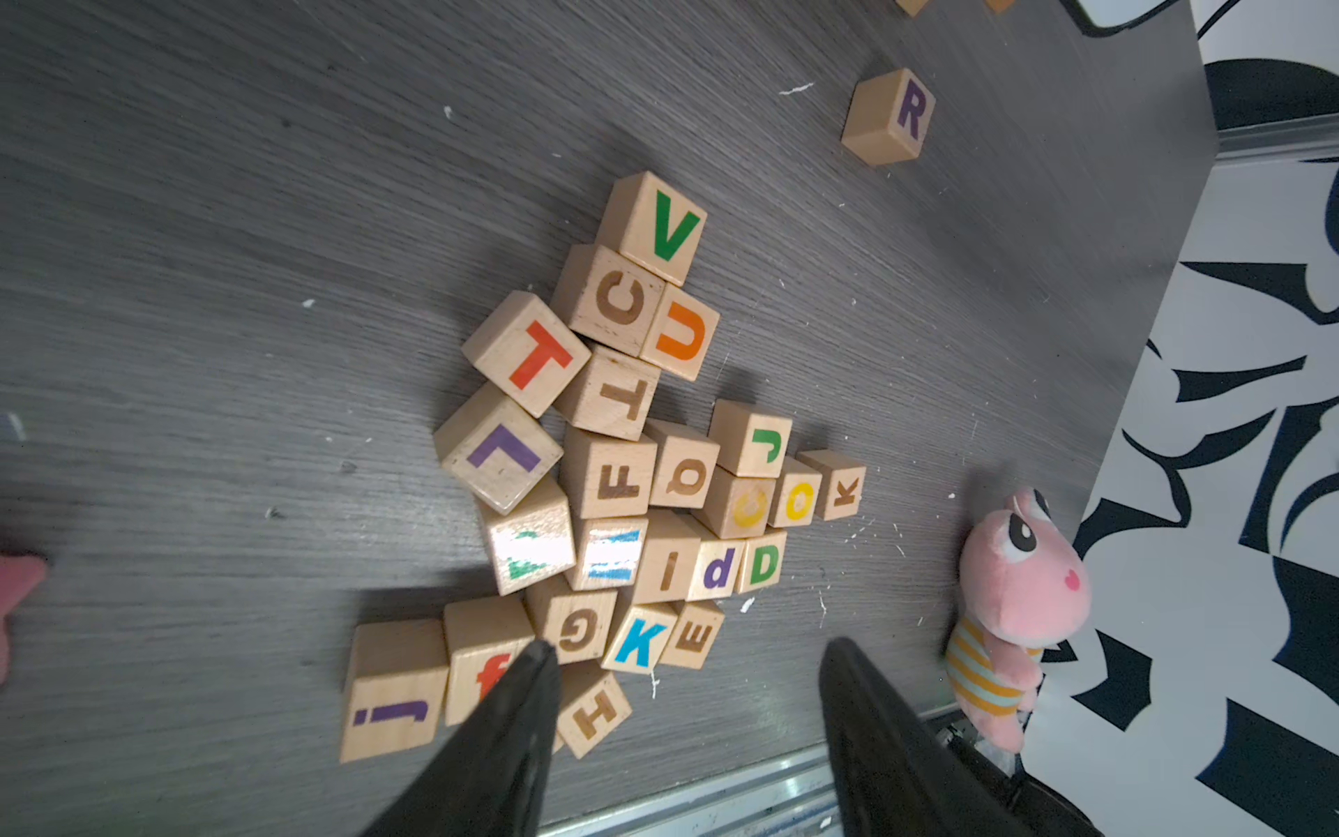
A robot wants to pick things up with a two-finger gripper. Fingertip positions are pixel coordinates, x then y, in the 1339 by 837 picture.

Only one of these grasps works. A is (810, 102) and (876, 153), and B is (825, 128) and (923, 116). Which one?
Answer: B

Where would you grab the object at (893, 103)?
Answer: [[877, 209], [879, 26]]

